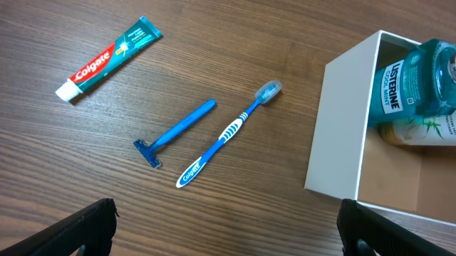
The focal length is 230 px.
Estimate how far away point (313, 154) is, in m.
0.316
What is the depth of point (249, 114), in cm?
30.9
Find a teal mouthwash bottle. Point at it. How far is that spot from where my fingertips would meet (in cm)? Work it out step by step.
Where the fingertips would meet: pixel (225, 210), depth: about 9.5 cm
Teal mouthwash bottle: pixel (414, 89), depth: about 20.9 cm
Forward = object depth - fingertip depth = 20.9 - 9.5 = 11.4 cm
Right of the fingertips: about 17.1 cm
Down from the fingertips: about -6.9 cm
Straight-line distance = sqrt(forward^2 + right^2 + down^2) = sqrt(11.4^2 + 17.1^2 + (-6.9)^2) = 21.7 cm
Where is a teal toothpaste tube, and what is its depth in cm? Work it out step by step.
Pixel: (143, 33)
Opposite edges: (64, 99), (152, 24)
Size in pixels = sqrt((152 - 64)^2 + (99 - 24)^2) = 116 px
Actual size: about 14.1 cm
Distance = focal length * actual size / size in pixels = 230 * 14.1 / 116 = 28.0 cm
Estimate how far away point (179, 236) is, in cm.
28.4
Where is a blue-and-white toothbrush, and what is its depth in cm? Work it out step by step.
Pixel: (271, 88)
Opposite edges: (176, 184), (278, 81)
Size in pixels = sqrt((278 - 176)^2 + (184 - 81)^2) = 145 px
Actual size: about 18.6 cm
Distance = focal length * actual size / size in pixels = 230 * 18.6 / 145 = 29.5 cm
